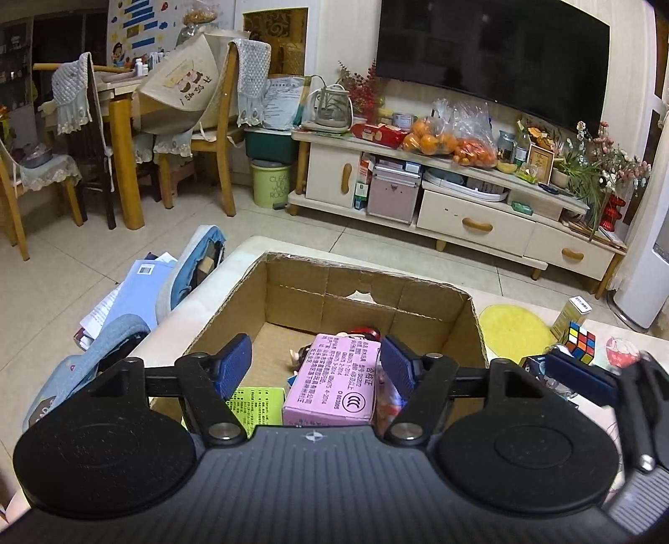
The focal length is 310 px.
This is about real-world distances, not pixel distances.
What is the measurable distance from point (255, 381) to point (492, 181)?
120.3 cm

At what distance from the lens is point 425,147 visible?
3.575 ft

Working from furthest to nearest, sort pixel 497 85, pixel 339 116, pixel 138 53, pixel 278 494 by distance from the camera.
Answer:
pixel 138 53 > pixel 339 116 > pixel 497 85 > pixel 278 494

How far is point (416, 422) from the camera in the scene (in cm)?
6.4

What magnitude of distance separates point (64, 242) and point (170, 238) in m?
0.659

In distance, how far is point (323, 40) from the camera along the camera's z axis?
127.5 centimetres

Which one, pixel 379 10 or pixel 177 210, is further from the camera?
pixel 177 210

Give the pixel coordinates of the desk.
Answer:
[514,298]

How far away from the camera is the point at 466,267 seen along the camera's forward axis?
1257 mm

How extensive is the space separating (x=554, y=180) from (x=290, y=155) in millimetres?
1272

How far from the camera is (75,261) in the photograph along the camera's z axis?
1.149 meters

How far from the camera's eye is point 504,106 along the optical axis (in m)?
1.091

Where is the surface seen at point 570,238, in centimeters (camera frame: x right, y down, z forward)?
(112.2, -17.0, 101.9)

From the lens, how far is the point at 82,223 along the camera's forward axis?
4.698 ft

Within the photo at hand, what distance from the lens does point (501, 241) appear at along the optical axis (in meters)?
1.161

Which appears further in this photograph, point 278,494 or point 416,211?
point 416,211

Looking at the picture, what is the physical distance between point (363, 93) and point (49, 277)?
1701 millimetres

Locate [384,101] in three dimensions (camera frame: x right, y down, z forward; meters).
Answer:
(0.339, -0.844, 1.311)
